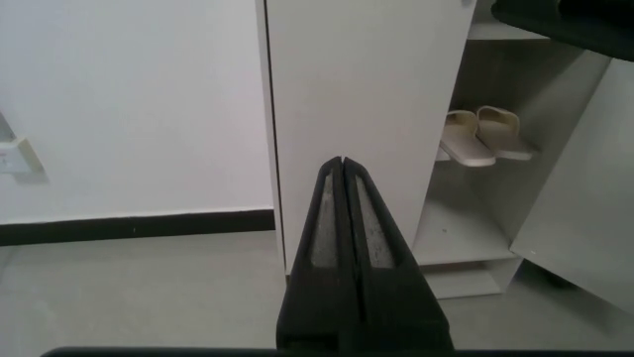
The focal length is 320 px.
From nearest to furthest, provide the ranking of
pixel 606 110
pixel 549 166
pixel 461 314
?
1. pixel 606 110
2. pixel 549 166
3. pixel 461 314

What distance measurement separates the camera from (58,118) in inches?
23.53

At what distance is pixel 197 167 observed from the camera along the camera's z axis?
685 mm

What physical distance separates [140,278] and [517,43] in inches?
34.25

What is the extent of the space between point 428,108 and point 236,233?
21.57 inches

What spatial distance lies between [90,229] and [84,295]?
0.484ft

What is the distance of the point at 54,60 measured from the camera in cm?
54.3

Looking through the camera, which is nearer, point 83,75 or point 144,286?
point 83,75

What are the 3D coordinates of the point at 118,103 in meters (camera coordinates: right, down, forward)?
(-0.362, -0.147, 0.593)

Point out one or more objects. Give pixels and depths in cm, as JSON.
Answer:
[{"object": "cabinet", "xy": [367, 89], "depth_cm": 36.9}]

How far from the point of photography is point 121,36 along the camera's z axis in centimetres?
53.1

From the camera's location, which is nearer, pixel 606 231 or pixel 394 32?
pixel 394 32

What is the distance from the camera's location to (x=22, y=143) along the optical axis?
0.61 m

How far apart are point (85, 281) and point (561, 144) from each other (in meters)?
0.92

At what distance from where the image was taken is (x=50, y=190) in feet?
2.24

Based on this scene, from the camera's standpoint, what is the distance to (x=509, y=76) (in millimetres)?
599

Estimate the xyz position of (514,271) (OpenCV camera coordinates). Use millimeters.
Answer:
(377, 166, 621)

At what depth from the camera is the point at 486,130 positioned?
556 millimetres
